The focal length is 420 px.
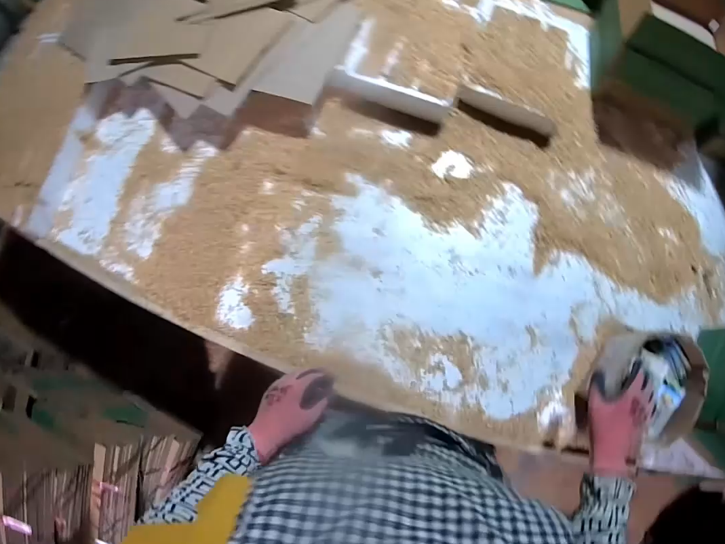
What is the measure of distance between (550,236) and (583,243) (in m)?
0.065

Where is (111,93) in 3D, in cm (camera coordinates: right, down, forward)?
(-54.9, -38.4, 72.6)

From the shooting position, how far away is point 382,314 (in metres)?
0.652

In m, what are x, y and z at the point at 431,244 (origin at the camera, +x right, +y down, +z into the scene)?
(0.112, -0.044, 0.666)

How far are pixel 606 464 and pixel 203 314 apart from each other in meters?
0.632

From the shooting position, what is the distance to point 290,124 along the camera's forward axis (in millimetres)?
712

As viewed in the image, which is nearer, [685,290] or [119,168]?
[685,290]

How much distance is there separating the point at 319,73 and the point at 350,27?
119mm

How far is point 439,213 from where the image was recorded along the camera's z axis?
2.216 feet

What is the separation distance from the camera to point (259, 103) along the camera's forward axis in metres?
0.715

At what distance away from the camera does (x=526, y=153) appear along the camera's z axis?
0.676 metres

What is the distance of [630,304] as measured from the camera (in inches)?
24.55

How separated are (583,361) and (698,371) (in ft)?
0.690

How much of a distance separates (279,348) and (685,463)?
800 millimetres

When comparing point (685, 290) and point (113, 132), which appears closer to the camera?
point (685, 290)

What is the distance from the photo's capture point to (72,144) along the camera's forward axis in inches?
27.07

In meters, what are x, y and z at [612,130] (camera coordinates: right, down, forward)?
(0.488, -0.266, 0.667)

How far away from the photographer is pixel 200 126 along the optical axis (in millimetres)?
725

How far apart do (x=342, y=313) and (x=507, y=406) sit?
1.013ft

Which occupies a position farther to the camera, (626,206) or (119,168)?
(119,168)

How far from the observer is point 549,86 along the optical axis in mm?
630
